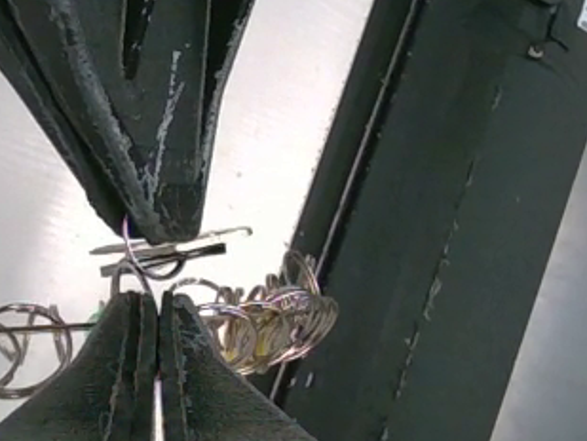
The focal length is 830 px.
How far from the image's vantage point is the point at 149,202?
0.15 m

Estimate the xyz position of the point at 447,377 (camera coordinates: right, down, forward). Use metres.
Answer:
(0.087, 0.091, 0.501)

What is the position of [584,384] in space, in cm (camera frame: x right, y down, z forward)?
(17.4, 10.0, 53.4)

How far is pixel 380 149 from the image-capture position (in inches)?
19.50

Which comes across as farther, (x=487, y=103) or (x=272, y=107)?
(x=487, y=103)

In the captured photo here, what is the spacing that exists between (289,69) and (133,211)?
0.34 metres

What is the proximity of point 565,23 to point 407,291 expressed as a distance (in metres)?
0.20

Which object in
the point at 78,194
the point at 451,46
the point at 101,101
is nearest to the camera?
the point at 101,101

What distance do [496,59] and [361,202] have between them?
126 mm

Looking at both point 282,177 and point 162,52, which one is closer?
point 162,52

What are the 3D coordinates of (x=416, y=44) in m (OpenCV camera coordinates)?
(0.071, -0.105, 0.507)

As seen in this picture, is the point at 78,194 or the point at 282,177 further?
the point at 282,177

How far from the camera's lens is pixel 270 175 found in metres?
0.47

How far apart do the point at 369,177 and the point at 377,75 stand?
62mm

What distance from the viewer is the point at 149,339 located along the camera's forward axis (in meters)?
0.12

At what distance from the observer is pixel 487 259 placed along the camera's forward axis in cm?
51.4

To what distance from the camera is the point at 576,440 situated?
20.87 inches

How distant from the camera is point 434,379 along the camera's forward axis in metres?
0.50

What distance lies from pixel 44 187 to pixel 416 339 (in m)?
0.23

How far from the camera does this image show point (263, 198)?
467mm

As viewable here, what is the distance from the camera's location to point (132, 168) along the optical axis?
0.14 m

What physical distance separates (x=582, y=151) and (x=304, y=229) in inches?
7.43

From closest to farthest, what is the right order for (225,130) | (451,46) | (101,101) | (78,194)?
(101,101) < (78,194) < (225,130) < (451,46)
